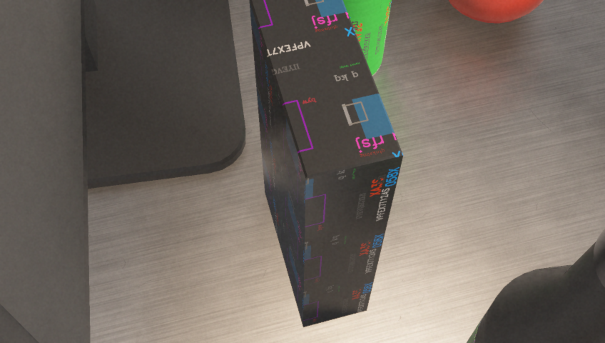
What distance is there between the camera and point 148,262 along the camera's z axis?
45.3 cm

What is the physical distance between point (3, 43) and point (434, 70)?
0.321 meters

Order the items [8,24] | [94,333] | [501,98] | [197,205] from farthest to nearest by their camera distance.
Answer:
[501,98]
[197,205]
[94,333]
[8,24]

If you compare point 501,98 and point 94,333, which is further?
point 501,98

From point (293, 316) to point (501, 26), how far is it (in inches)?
9.98

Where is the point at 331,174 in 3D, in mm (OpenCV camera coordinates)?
(11, 1, 284)

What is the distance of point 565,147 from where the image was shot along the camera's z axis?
493 mm

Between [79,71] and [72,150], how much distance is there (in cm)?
5.8

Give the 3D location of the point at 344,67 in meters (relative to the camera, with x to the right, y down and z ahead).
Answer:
(0.017, -0.041, 0.305)

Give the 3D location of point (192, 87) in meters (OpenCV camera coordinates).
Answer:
(-0.071, -0.054, 0.501)

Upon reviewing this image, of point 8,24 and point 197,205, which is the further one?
point 197,205

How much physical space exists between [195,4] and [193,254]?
182mm

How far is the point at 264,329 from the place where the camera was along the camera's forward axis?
1.425 feet

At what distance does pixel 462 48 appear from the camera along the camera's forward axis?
0.531 m

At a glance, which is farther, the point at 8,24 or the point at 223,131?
the point at 223,131

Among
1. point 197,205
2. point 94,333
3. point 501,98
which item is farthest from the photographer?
point 501,98

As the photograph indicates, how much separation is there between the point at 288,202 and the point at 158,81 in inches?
7.29

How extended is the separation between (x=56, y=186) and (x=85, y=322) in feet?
0.212

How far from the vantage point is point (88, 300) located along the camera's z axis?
347 millimetres

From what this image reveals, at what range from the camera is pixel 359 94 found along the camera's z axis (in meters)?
0.299

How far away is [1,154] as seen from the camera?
0.808ft

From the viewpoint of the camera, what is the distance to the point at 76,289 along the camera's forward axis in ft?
1.068

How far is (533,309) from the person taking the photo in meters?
0.267
